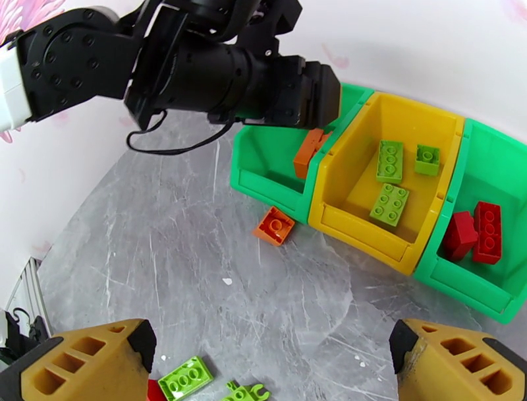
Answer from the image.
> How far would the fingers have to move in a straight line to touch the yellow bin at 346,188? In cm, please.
24.3
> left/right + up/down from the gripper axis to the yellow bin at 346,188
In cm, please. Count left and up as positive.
-8.5, -4.3
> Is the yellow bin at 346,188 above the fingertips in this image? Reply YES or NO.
YES
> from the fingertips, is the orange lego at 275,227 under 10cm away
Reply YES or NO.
NO
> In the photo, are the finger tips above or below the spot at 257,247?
below
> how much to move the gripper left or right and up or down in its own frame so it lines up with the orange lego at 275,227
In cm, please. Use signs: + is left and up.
-0.4, -8.3
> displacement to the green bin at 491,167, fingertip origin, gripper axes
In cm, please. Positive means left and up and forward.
-26.3, 0.9, 17.8
